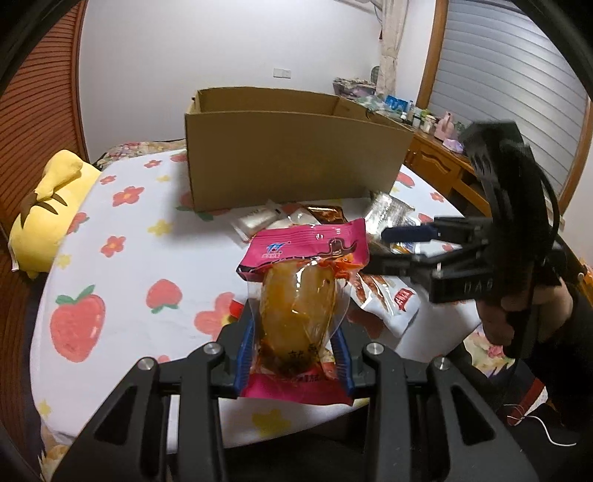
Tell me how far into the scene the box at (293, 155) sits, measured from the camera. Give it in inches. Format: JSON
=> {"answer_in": 9.6}
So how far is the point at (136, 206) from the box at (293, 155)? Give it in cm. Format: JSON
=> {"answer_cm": 22.0}
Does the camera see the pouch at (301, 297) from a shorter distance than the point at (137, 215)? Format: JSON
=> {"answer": true}
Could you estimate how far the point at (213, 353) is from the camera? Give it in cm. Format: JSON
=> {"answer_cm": 7.3}
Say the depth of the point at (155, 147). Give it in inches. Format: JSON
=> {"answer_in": 40.9}
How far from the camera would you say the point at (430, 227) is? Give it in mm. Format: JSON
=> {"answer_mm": 198}
